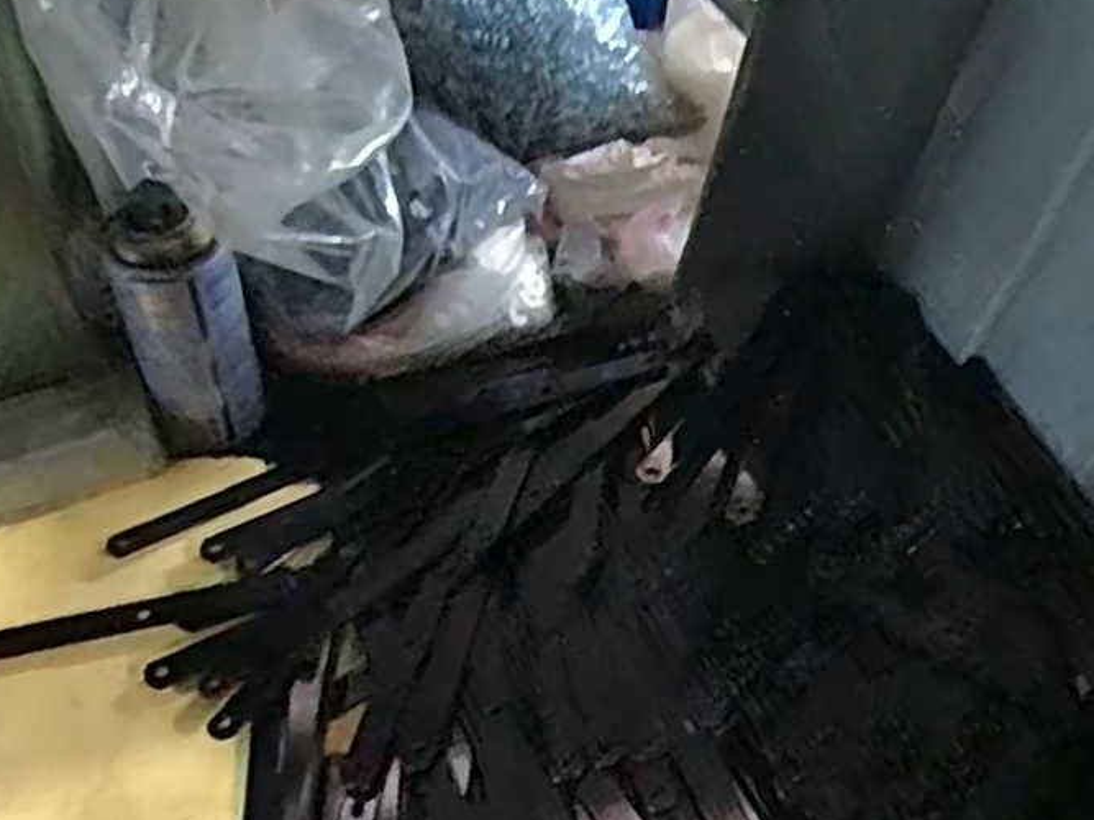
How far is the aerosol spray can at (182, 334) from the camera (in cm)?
57.0
